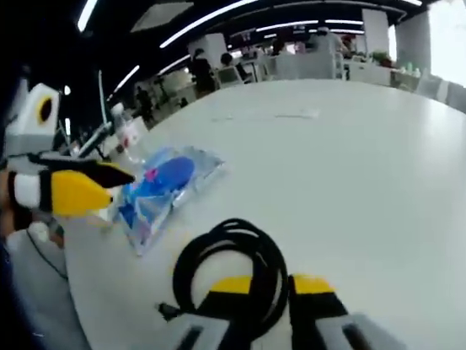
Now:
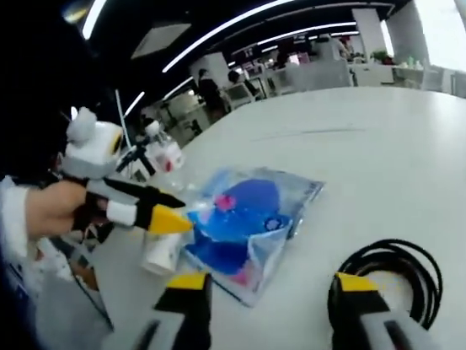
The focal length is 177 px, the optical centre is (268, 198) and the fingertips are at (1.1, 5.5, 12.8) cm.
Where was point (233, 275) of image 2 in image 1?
[136, 230]
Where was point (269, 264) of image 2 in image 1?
[156, 224]
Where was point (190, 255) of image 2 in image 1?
[120, 214]
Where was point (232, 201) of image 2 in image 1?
[155, 174]
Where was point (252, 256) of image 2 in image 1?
[139, 214]
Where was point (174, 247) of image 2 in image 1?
[110, 207]
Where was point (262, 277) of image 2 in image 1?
[149, 234]
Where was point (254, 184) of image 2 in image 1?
[178, 160]
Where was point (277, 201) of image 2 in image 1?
[188, 175]
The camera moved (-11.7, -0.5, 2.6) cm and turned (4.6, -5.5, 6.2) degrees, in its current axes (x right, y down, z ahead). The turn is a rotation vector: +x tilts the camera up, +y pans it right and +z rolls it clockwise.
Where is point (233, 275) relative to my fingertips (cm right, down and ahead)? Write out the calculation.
Same point in image 1: (136, 230)
Lens distortion: too large to triangulate
Depth by eye ≈ 18.0 cm
Right of the camera ≈ -3.9 cm
Down from the camera ≈ 8.5 cm
From the fingertips = (right, down, depth) − fingertips = (-3.9, 8.5, 18.0) − (1.1, 5.5, 12.8) = (-5.0, 3.0, 5.2) cm
Would the fingertips close on that exact spot? no
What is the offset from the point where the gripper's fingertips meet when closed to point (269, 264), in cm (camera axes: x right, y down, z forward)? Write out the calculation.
Same point in image 1: (156, 224)
Lens distortion: too large to triangulate
Depth by eye ≈ 16.9 cm
Right of the camera ≈ 0.0 cm
Down from the camera ≈ 6.7 cm
From the fingertips = (right, down, depth) − fingertips = (0.0, 6.7, 16.9) − (1.1, 5.5, 12.8) = (-1.1, 1.2, 4.1) cm
Would the fingertips close on that exact spot? no
